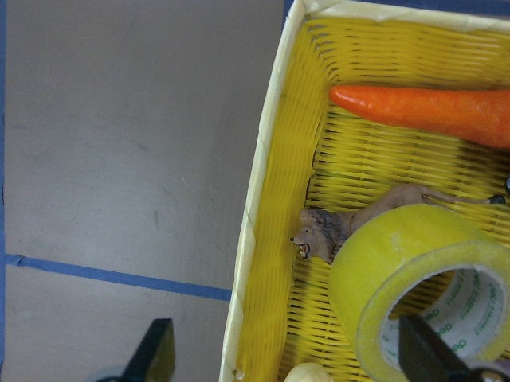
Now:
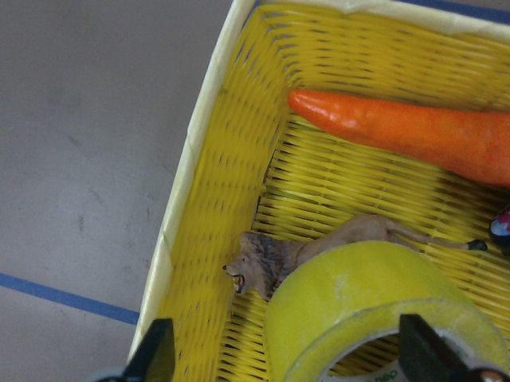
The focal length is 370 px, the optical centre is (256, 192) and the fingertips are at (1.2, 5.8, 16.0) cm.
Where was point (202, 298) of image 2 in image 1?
[273, 266]
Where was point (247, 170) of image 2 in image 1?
[300, 158]
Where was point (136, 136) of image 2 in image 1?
[196, 137]
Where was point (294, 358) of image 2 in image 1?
[368, 298]
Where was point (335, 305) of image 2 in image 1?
[395, 255]
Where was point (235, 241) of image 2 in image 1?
[295, 218]
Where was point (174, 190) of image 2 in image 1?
[253, 179]
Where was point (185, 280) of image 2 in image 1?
[263, 252]
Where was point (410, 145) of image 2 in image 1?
[437, 123]
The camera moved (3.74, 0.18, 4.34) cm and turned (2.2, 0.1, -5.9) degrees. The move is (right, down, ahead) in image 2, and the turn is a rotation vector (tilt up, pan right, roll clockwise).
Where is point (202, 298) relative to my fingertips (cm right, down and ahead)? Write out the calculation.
In image 1: (273, 266)
Lens distortion: small
Corrected for the turn = (273, 266) rotated by (-2.2, -0.1, 5.9) degrees = (264, 282)
Disparity in x = 264 − 202 = 62 px
Pixels from centre = 264 − 256 = 8 px
Depth = (focal length × move right − pixels from centre × move ahead) / disparity = (370 × 3.74 − 8 × 4.34) / 62 = (1383.8 − 34.72) / 62 = 1349.08 / 62 = 21.8 cm
Right of the camera = (x − centre x) × depth / focal length = (202 − 256) × 21.8 / 370 = -3.2 cm
Down from the camera = (y − centre y) × depth / focal length = (298 − 192) × 21.8 / 370 = 6.2 cm
From the fingertips = (right, down, depth) − fingertips = (-3.2, 6.2, 21.8) − (1.2, 5.8, 16.0) = (-4.4, 0.4, 5.8) cm
If I closed now, would that point be between the fingertips? no
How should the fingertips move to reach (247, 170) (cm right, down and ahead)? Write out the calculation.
In image 1: (300, 158)
Lens distortion: small
Corrected for the turn = (300, 158) rotated by (-2.2, -0.1, 5.9) degrees = (302, 177)
Disparity in x = 302 − 247 = 55 px
Pixels from centre = 302 − 256 = 46 px
Depth = (focal length × move right − pixels from centre × move ahead) / disparity = (370 × 3.74 − 46 × 4.34) / 55 = (1383.8 − 199.64) / 55 = 1184.16 / 55 = 21.5 cm
Right of the camera = (x − centre x) × depth / focal length = (247 − 256) × 21.5 / 370 = -0.5 cm
Down from the camera = (y − centre y) × depth / focal length = (170 − 192) × 21.5 / 370 = -1.3 cm
From the fingertips = (right, down, depth) − fingertips = (-0.5, -1.3, 21.5) − (1.2, 5.8, 16.0) = (-1.7, -7.1, 5.5) cm
If I closed now, would that point be between the fingertips? no
